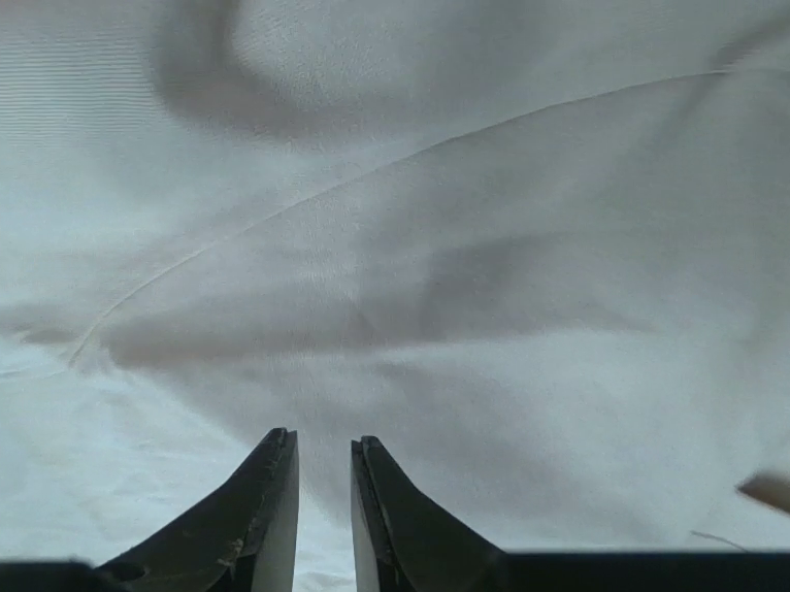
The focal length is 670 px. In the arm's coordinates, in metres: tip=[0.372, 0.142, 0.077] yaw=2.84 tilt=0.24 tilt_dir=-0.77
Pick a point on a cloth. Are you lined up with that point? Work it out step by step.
Cloth: pixel (544, 238)
Going straight down, the gripper lands at: (365, 288)
Error right in the image ≈ 0.045 m
Error up in the image ≈ 0.023 m
Image right, in the arm's axes = (cos(yaw), sin(yaw)) = (cos(2.84), sin(2.84)) = (-0.955, 0.297)
Image up, in the arm's axes = (-sin(yaw), cos(yaw)) = (-0.297, -0.955)
Move = error right * image right + error up * image up = 0.045 * (-0.955, 0.297) + 0.023 * (-0.297, -0.955) = (-0.050, -0.009) m
Target = tip + move = (0.372, 0.142) + (-0.050, -0.009) = (0.322, 0.133) m
Length of the move = sqrt((-0.050)^2 + (-0.009)^2) = 0.051 m
Lined up (within 0.02 m)? 0.051 >= 0.02, so no
